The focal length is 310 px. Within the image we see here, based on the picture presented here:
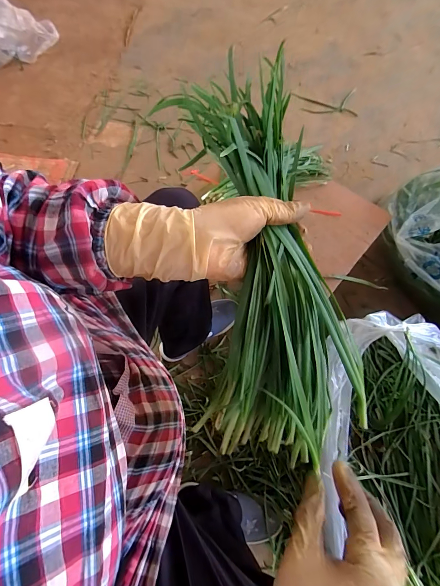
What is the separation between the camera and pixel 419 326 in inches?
24.05

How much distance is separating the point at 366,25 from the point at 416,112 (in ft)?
2.068

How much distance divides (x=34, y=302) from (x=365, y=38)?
75.56 inches

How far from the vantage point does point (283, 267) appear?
0.280m

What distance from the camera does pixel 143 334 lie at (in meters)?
0.498

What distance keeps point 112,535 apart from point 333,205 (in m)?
0.746

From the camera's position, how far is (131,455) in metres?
0.314

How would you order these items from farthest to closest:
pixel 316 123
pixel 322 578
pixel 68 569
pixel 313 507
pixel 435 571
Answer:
1. pixel 316 123
2. pixel 435 571
3. pixel 313 507
4. pixel 322 578
5. pixel 68 569

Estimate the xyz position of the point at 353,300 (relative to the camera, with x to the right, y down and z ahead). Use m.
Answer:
(0.407, 0.022, 0.938)

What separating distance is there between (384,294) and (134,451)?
85.4 centimetres

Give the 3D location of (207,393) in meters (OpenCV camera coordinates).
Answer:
(-0.033, 0.265, 0.806)

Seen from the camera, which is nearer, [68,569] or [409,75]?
[68,569]

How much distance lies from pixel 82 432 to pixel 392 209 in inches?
33.12

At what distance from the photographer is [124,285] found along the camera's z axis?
306 millimetres

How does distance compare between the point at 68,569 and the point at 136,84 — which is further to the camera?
the point at 136,84

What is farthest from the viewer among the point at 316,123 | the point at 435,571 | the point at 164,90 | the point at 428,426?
the point at 164,90

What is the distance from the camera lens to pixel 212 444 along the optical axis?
0.754 m

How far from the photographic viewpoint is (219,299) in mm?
885

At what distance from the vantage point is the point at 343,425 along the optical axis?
63.3cm

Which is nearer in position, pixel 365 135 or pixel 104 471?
pixel 104 471

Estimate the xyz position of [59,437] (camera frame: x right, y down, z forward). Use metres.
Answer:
(-0.107, 0.097, 0.206)

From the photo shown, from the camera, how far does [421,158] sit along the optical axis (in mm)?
1147

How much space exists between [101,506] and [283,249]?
242 mm
